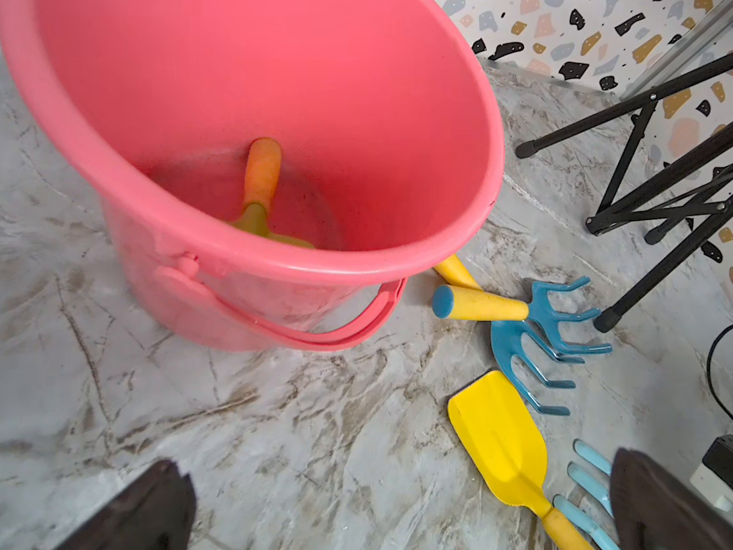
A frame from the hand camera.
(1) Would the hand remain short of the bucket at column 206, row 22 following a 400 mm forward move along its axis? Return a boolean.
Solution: False
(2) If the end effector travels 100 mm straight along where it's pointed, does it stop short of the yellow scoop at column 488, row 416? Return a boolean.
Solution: True
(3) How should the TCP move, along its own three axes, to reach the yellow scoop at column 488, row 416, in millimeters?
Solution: 71 mm to the right, then 196 mm down, then 189 mm forward
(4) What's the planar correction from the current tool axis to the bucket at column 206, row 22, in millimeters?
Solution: 115 mm to the left, then 77 mm up
